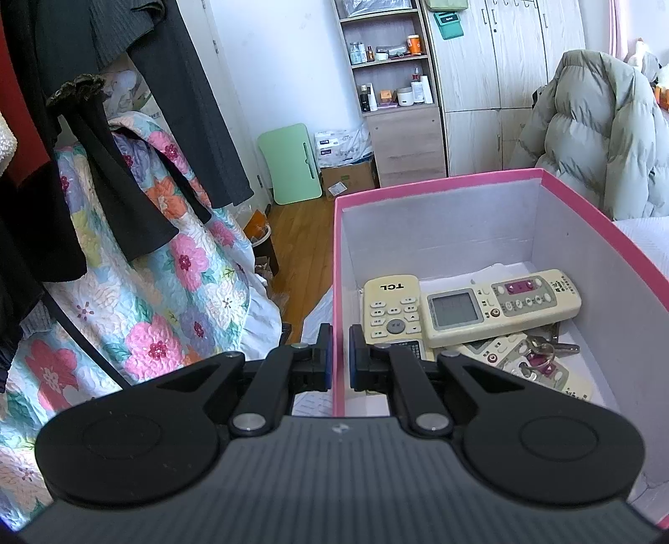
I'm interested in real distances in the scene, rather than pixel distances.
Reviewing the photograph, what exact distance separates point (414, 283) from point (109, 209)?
694 millimetres

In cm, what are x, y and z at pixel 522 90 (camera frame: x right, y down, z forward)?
(114.7, -105.4, 149.3)

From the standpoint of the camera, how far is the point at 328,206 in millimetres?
2194

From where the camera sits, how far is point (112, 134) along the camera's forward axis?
2.045 ft

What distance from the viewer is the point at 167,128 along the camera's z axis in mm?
748

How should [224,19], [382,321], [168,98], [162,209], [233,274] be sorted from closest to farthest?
[382,321], [168,98], [162,209], [233,274], [224,19]

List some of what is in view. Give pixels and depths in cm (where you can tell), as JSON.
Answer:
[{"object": "cream TCL remote", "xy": [389, 310], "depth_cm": 27.4}, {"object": "pink box", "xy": [439, 184], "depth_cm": 25.5}, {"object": "grey display", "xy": [455, 309], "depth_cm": 23.5}, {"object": "floral quilt", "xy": [167, 268], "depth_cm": 76.6}, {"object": "puffy grey jacket", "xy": [598, 138]}]

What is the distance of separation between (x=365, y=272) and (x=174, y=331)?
0.58 metres

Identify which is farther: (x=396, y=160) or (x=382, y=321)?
(x=396, y=160)

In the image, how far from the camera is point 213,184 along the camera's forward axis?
0.78m

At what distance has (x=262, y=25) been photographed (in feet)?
5.46

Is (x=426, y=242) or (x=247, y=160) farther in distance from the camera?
(x=247, y=160)

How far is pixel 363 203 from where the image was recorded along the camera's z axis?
0.27m

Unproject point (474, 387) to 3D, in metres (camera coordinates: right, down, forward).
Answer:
(0.034, 0.032, 0.068)

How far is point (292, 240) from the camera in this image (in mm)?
1940

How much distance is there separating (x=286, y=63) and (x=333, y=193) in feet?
3.33

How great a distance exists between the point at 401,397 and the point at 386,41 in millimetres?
2165

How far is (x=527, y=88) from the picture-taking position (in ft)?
4.85
